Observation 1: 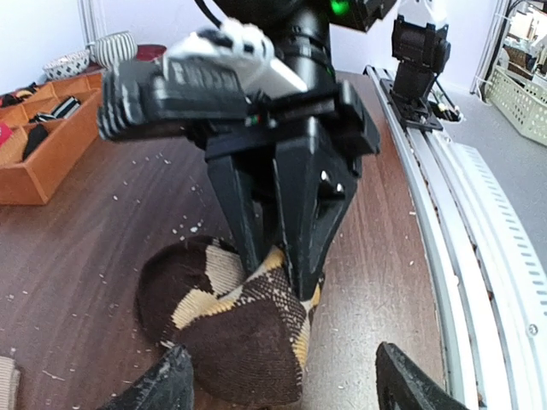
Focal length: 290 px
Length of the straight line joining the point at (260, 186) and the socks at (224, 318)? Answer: 8.0 cm.
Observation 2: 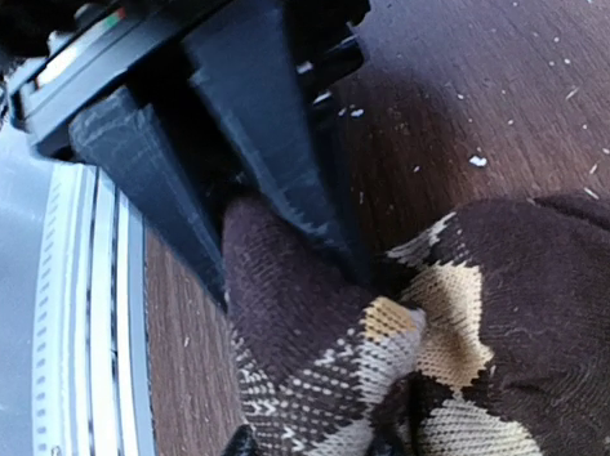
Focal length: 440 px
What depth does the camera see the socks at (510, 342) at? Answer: 7.9 cm.
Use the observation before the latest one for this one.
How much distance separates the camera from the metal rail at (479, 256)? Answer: 20.9 cm.
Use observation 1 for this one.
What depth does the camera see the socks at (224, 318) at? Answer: 11.5 cm.
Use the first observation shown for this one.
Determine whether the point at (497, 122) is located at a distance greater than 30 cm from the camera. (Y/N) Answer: Y.
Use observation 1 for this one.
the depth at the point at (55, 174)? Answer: 23.5 cm.
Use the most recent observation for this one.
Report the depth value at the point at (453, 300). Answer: 9.3 cm.
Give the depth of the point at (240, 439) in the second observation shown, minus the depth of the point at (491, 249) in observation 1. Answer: -13.6 cm.
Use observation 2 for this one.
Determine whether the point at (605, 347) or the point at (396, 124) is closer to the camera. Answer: The point at (605, 347).
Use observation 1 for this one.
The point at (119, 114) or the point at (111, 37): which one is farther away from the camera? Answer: The point at (111, 37).
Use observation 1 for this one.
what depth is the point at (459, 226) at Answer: 23.2 cm.
